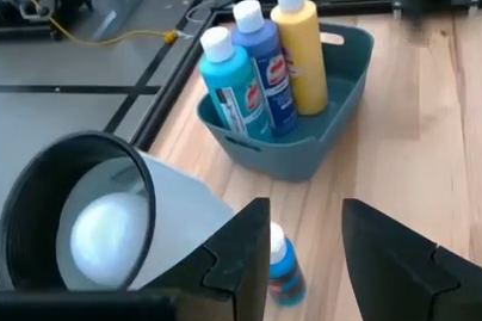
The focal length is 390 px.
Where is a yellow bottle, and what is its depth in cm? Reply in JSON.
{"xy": [295, 12], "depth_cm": 39.9}
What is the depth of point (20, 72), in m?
2.509
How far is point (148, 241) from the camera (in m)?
0.202
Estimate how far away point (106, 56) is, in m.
2.429
